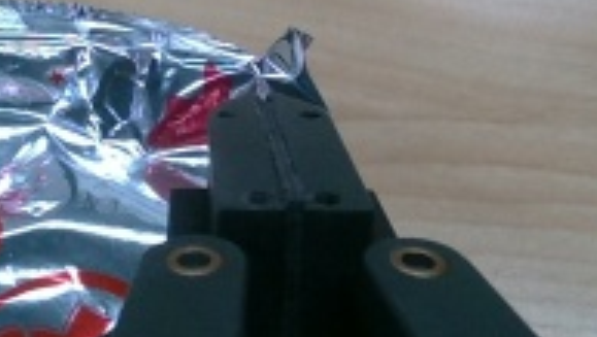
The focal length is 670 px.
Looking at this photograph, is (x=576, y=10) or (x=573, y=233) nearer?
(x=573, y=233)

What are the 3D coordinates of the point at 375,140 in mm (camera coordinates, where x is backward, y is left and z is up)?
(-178, -19, 7)

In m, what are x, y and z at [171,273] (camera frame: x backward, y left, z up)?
(-0.071, 0.013, -0.011)

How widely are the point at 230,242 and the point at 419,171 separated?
100mm

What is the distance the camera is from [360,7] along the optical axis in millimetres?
206

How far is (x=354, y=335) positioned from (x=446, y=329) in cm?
1.9

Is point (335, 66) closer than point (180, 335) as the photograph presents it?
No

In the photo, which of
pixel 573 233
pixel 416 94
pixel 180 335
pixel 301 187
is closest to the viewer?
pixel 180 335

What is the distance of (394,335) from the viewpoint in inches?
2.64

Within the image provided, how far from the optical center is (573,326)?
151mm

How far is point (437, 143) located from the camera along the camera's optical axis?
0.18m

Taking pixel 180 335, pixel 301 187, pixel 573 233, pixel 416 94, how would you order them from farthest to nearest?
1. pixel 416 94
2. pixel 573 233
3. pixel 301 187
4. pixel 180 335

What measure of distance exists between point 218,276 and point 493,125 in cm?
12.6

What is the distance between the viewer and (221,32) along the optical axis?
0.20 meters

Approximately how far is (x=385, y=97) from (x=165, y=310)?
0.13 meters

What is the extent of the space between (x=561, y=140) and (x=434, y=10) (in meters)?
0.05

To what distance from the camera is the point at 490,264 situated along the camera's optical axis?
0.16 metres

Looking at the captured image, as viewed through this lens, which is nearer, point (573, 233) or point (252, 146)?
point (252, 146)

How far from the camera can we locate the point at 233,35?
7.85 inches

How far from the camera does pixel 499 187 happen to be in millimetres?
170

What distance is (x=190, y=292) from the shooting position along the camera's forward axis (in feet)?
0.22

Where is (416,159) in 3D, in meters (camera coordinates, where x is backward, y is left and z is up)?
(-0.175, -0.029, 0.003)
